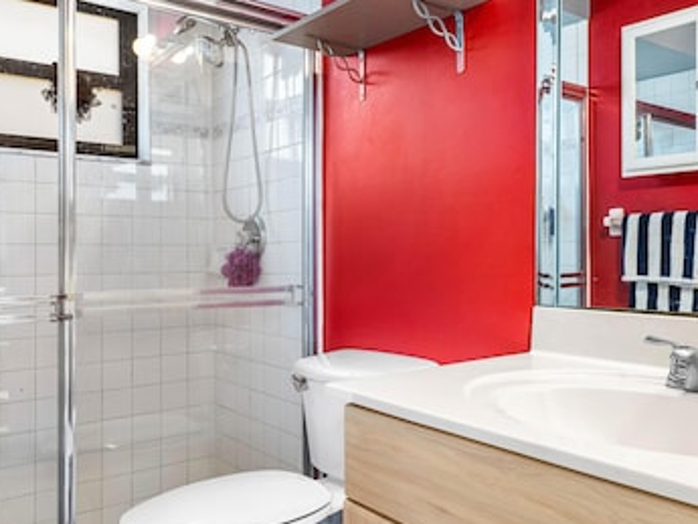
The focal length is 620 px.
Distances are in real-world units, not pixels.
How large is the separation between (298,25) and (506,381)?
3.69ft

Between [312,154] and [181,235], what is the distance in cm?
49

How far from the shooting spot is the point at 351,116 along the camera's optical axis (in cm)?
188

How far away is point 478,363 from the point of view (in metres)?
1.17

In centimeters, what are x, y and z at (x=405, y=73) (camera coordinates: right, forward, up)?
(15, 165, 50)

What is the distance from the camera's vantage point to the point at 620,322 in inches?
45.1

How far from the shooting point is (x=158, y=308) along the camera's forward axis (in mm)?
1946

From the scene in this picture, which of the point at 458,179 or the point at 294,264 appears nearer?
the point at 458,179

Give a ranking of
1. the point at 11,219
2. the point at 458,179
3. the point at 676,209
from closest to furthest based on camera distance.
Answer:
the point at 676,209, the point at 458,179, the point at 11,219

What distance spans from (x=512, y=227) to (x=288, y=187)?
0.93 m

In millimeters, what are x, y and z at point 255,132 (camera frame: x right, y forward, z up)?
(-312, 2120, 438)

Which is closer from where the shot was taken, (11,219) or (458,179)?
(458,179)

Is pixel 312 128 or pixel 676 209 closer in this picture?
pixel 676 209

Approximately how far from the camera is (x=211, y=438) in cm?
218

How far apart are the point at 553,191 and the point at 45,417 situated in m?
1.59

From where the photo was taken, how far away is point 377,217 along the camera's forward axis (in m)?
1.76

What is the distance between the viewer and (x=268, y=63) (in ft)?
6.93

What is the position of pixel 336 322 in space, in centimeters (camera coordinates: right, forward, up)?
(-4, 198, -20)

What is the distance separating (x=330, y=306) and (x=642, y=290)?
1.07 metres

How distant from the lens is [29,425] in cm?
193

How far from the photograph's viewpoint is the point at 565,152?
50.4 inches

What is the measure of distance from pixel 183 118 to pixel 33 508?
1.25 m

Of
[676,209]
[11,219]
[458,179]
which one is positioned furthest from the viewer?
[11,219]
